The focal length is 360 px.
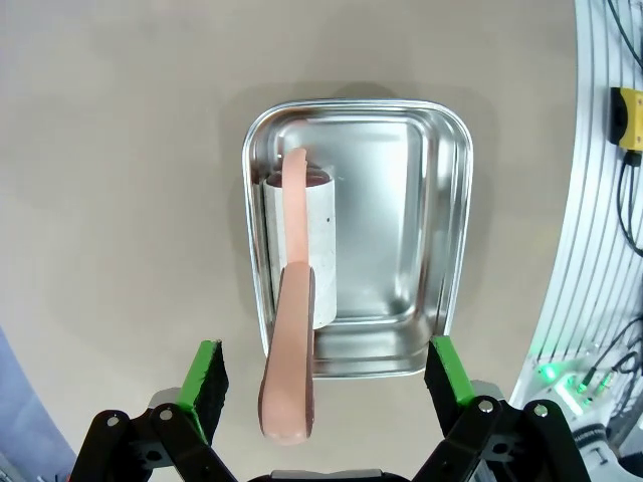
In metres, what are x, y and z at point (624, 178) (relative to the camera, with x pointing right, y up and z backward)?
(0.439, 0.099, -0.389)

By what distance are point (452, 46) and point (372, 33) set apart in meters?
0.057

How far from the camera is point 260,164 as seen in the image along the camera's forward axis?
0.210 meters

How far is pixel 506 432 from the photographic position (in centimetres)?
8.7

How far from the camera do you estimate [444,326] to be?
234 millimetres

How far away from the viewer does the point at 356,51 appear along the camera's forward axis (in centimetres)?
21.7

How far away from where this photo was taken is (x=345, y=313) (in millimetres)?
293

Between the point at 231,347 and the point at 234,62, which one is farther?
the point at 231,347

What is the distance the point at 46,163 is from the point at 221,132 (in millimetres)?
162

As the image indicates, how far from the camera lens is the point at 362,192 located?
254mm

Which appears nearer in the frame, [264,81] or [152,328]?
[264,81]

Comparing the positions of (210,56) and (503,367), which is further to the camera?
(503,367)

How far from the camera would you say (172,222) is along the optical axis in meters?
0.263

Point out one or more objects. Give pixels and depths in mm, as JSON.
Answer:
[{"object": "pan", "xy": [457, 201], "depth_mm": 207}]

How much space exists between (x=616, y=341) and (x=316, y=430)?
0.520 m

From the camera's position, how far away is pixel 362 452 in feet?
1.224

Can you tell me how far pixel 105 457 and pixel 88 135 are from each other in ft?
0.813

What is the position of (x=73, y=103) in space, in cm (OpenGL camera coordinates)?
(-19.2, 11.1, -22.3)
